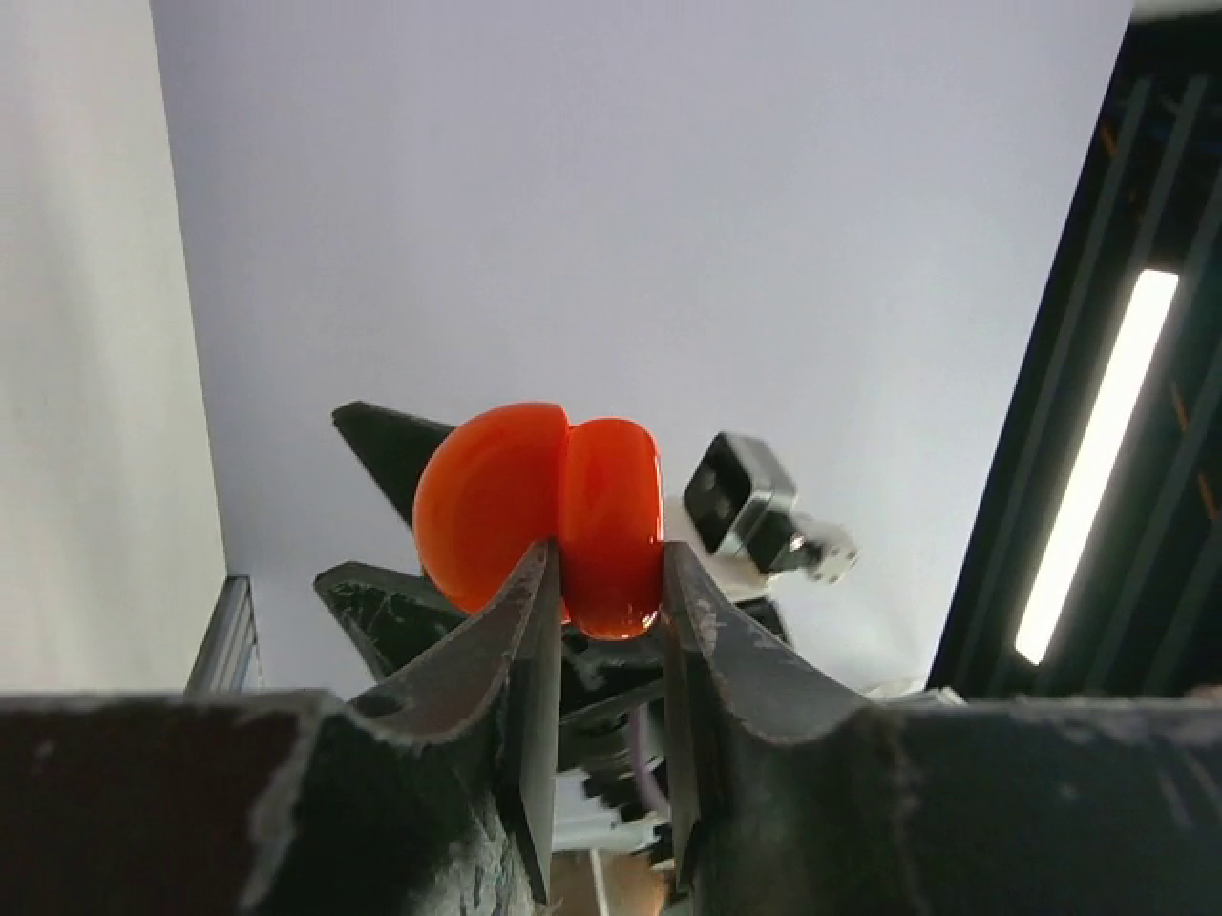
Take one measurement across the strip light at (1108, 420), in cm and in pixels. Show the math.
True size ≈ 116.1 cm
Endpoints: (1025, 656), (1161, 271)
Size in the image = √((1161 - 1025)² + (656 - 271)²) = 408 px
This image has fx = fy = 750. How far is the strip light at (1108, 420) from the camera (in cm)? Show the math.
Distance from the camera = focal length · true size / size in the image = 750 · 116.1 / 408 = 213.4 cm
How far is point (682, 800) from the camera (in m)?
0.12
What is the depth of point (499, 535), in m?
0.15
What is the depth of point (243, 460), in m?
0.69
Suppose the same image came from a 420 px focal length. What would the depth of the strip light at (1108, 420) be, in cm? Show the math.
Distance from the camera = focal length · true size / size in the image = 420 · 116.1 / 408 = 119.5 cm
